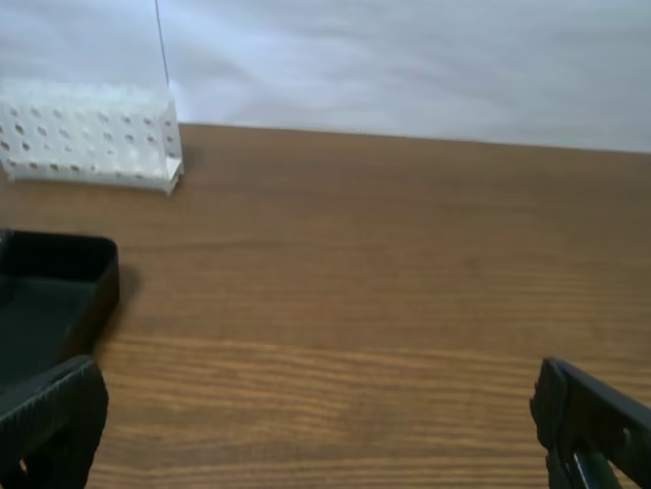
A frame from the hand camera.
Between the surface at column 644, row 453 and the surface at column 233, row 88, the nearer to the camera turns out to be the surface at column 644, row 453.
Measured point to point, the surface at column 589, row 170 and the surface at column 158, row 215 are 21.3 in apart.
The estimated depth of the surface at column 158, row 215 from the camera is 17.2 in.
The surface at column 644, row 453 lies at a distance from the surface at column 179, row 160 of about 18.9 in.
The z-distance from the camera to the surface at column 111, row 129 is 16.9 in.
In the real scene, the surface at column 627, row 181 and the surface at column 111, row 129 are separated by 24.2 in, point to point.
